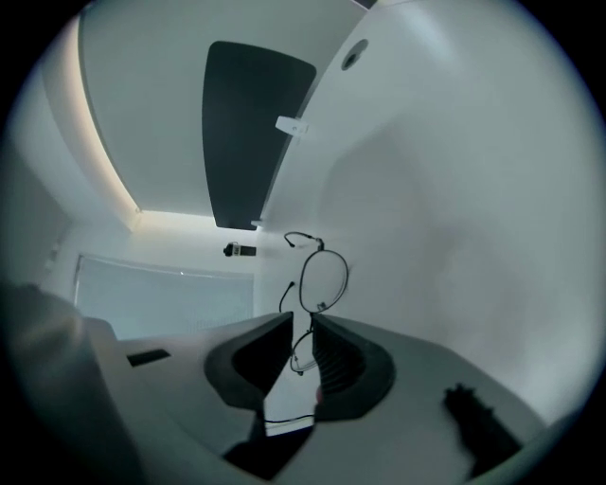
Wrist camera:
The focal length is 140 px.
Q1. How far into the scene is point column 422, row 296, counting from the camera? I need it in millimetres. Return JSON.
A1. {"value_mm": 70}

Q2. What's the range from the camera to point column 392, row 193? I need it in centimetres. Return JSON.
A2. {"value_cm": 9.5}

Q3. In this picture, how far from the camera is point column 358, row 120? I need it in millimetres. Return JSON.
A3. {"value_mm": 126}

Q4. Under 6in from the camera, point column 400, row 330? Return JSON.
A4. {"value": true}

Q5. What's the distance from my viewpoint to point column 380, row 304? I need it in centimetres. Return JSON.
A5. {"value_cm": 9.7}

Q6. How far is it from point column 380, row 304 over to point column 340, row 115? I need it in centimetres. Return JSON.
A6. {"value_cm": 23.2}

